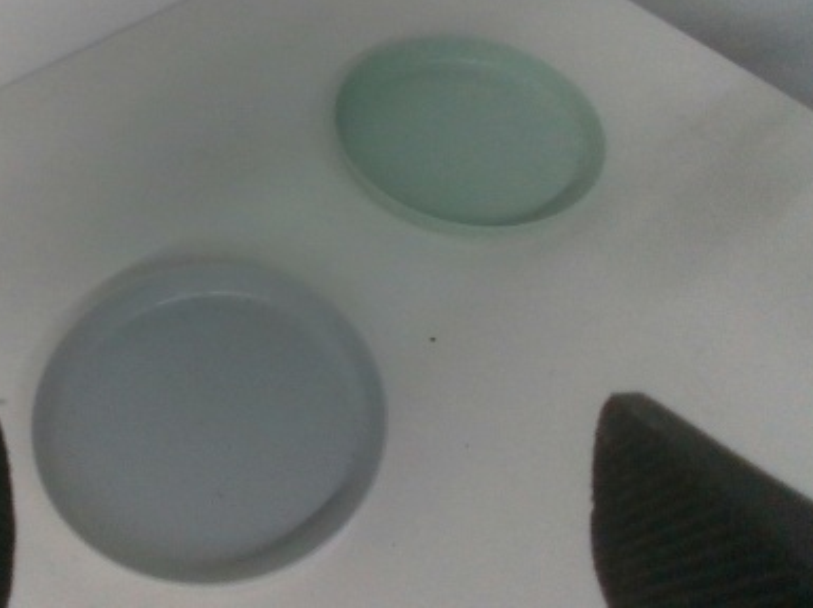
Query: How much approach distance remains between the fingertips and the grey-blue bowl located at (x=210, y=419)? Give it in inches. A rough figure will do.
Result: 14 in
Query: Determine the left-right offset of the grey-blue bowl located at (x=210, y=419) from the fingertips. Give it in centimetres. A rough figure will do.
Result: left 4 cm
